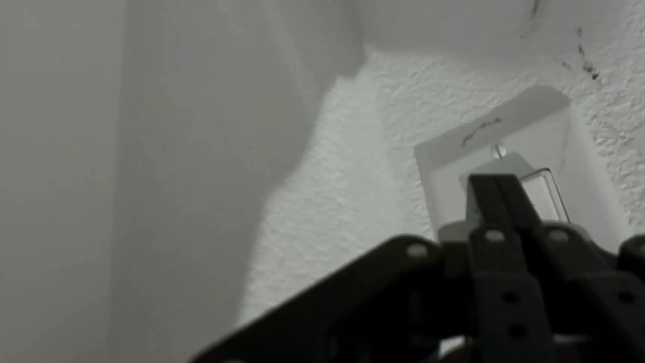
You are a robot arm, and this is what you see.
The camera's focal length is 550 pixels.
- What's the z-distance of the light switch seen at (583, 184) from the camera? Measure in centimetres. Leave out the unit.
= 20
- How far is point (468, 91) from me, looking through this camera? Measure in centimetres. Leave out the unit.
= 25
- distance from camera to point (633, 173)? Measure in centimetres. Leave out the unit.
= 19
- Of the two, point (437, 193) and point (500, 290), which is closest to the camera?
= point (500, 290)
